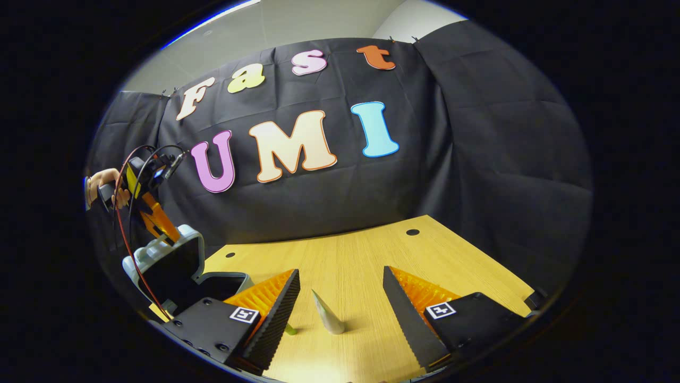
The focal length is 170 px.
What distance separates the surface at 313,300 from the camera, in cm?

From where the picture was taken, the surface at 313,300 is about 37.3 cm away.

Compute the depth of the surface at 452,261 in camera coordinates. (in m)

The surface at 452,261 appears at a camera distance of 0.384 m.

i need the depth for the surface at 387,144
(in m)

The depth of the surface at 387,144 is 0.699 m.

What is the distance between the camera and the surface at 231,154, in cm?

From where the picture was taken, the surface at 231,154 is about 66.0 cm away.

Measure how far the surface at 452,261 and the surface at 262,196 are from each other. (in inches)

The Euclidean distance from the surface at 452,261 to the surface at 262,196 measures 30.6 in.

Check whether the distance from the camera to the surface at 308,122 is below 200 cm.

Yep.

